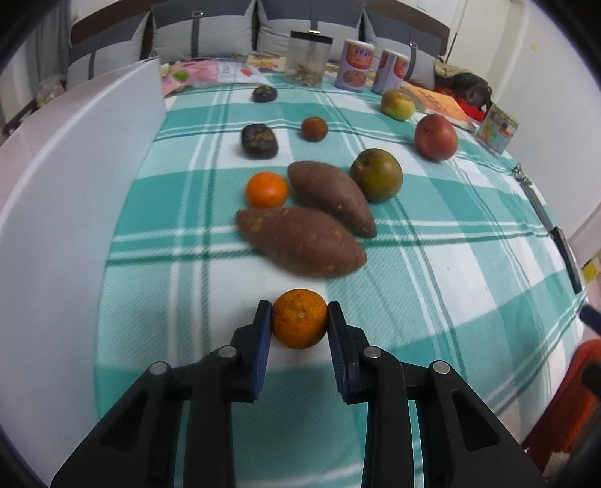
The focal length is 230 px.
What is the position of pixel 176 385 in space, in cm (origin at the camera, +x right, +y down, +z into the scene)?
(-4.1, 4.7, 6.1)

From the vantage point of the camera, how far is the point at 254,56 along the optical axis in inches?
33.04

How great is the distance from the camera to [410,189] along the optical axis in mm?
229

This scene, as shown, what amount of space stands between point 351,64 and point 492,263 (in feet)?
1.43

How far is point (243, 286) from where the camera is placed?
0.480 feet

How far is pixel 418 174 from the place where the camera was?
25.0 centimetres

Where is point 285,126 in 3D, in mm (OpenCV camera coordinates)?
(-16, -154, 266)

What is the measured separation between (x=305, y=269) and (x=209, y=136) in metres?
0.21

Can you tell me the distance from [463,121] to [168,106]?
2.226 ft

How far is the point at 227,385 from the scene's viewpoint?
0.207ft

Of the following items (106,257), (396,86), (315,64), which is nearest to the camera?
(106,257)

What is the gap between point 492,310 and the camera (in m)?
0.16

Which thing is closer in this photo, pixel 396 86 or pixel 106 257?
pixel 106 257

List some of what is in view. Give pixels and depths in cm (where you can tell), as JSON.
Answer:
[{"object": "small box", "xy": [498, 128]}, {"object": "yellow-green fruit", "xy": [397, 104], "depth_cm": 31.9}, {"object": "green-brown round fruit", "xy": [376, 175], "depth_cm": 17.8}, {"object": "checked tablecloth", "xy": [451, 300], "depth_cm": 15.8}, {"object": "white board", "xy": [75, 188]}, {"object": "clear jar", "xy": [308, 58]}]

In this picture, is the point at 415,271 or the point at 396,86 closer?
the point at 415,271

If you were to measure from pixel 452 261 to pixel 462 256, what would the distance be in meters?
0.02

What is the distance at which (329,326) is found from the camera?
11.4cm

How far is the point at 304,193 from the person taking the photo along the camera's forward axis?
17.3 centimetres
